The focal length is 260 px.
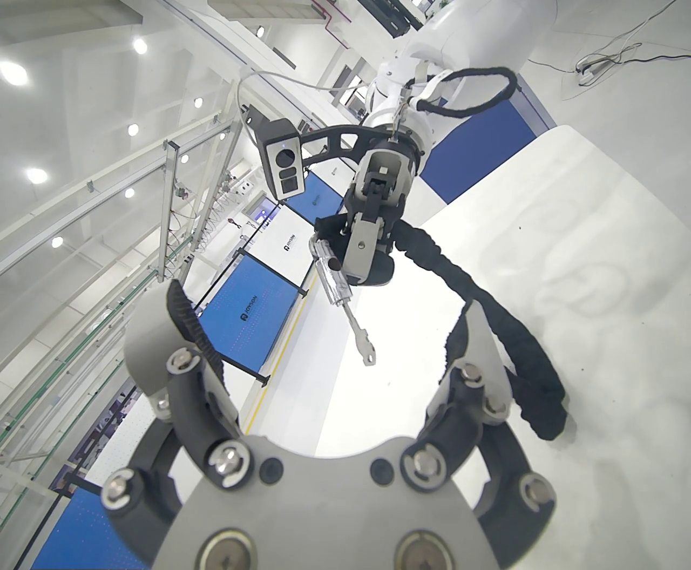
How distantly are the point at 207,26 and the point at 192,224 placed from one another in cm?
370.8

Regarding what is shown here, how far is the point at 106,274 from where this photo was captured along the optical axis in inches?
207.63

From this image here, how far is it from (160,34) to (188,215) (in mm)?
3362

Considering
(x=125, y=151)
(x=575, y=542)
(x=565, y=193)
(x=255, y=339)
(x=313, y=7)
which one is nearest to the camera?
(x=575, y=542)

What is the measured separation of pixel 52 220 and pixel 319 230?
528.6 centimetres

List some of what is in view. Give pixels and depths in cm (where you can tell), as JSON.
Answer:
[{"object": "lock", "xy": [330, 270], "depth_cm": 19.4}, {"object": "black cable", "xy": [486, 307]}, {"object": "key", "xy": [360, 336]}]

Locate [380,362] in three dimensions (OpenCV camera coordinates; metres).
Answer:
(0.101, 0.147, 0.519)

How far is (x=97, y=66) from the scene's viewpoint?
2.926 m

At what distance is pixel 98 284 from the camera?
517.7 cm

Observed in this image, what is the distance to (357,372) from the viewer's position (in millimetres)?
565

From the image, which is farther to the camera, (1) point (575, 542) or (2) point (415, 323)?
(2) point (415, 323)

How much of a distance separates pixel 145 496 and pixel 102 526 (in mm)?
3217

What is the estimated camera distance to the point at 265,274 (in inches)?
150.84

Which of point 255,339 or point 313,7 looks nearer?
point 255,339

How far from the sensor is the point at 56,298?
4412mm

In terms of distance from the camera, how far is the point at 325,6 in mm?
5090

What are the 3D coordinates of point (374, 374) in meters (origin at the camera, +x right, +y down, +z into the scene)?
(0.087, 0.169, 0.513)

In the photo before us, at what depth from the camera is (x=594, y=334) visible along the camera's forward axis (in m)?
0.243
